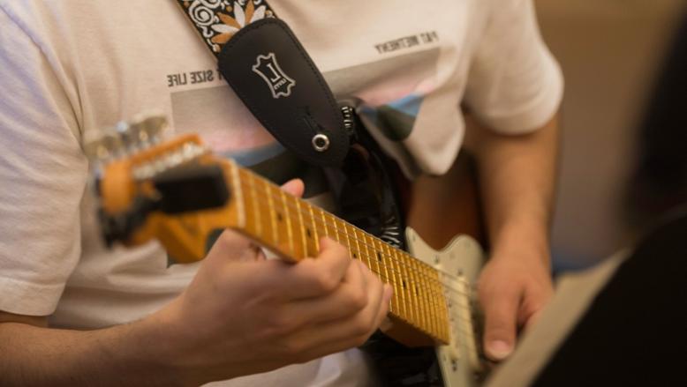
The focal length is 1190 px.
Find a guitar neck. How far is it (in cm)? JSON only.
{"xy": [314, 224], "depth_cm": 120.2}
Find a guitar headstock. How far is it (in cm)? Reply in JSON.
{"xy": [154, 184], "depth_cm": 100.8}
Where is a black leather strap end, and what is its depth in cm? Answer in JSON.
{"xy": [284, 91], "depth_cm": 143.2}
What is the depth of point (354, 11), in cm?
155.0
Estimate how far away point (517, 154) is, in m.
1.932
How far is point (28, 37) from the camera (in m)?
1.251
